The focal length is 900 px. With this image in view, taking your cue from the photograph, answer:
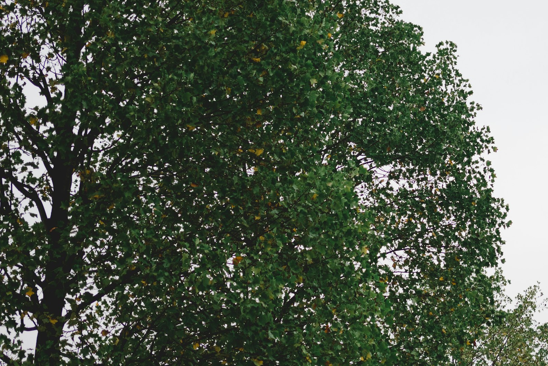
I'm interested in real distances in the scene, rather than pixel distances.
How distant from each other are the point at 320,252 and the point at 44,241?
430cm

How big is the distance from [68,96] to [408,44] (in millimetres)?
10834

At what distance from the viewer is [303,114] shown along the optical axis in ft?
52.7

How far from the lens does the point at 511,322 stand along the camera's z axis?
41.9 meters

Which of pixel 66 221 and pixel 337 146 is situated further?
pixel 337 146

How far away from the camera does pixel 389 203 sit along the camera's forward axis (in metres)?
22.3

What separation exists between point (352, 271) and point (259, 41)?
4393mm

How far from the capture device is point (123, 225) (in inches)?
582

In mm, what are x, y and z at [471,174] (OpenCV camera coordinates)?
(4984, -204, 22417)

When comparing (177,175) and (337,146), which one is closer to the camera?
(177,175)

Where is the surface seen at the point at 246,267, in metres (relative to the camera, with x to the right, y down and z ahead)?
(-0.41, 1.35, 14.94)

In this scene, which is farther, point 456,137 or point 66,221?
point 456,137

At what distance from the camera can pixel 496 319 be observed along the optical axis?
22.4 meters

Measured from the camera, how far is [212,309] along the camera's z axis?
47.9 feet

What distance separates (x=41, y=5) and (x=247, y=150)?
13.7 ft

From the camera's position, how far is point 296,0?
17.8 metres

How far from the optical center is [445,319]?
20853mm

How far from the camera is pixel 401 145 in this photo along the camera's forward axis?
21871 mm

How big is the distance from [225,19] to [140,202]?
3597 mm

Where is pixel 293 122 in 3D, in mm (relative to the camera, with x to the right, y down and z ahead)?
(367, -1089, 16250)

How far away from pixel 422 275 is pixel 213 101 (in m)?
8.35
